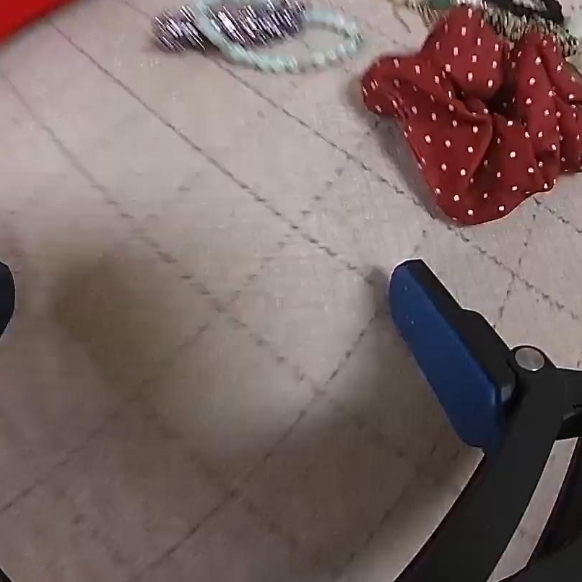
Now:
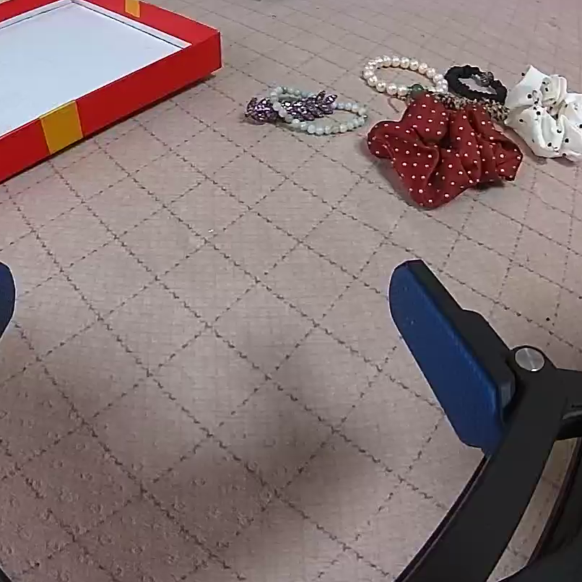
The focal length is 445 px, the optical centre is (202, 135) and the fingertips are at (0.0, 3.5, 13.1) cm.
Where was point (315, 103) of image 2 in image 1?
[274, 15]
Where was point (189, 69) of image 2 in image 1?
out of view
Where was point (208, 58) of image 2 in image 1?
out of view
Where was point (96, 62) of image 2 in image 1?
out of view
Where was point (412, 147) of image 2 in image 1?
[444, 110]
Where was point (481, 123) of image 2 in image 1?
[556, 68]
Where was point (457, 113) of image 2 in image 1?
[517, 46]
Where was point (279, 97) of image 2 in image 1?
[211, 8]
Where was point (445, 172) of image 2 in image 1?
[503, 164]
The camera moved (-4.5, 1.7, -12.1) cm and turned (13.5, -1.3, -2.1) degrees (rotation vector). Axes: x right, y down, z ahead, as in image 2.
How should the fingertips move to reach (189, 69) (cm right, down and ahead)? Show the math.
Match in image 1: out of view, so can't triangulate
Depth by eye ~ 32.2 cm
Right of the camera = (x - centre x) * depth / focal length = (189 - 202) * 32.2 / 445 = -0.9 cm
Down from the camera = (y - centre y) * depth / focal length = (69 - 135) * 32.2 / 445 = -4.8 cm
Offset = (right, down, depth) - fingertips = (-0.9, -4.8, 32.2) - (0.0, 3.5, 13.1) = (-0.9, -8.3, 19.1) cm
Would the fingertips close on that exact spot? no
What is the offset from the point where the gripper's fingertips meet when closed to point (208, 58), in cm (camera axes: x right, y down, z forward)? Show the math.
Match in image 1: out of view, so can't triangulate
Depth by eye ~ 33.1 cm
Right of the camera = (x - centre x) * depth / focal length = (208 - 202) * 33.1 / 445 = 0.4 cm
Down from the camera = (y - centre y) * depth / focal length = (58 - 135) * 33.1 / 445 = -5.7 cm
Offset = (right, down, depth) - fingertips = (0.4, -5.7, 33.1) - (0.0, 3.5, 13.1) = (0.4, -9.2, 20.0) cm
Would the fingertips close on that exact spot? no
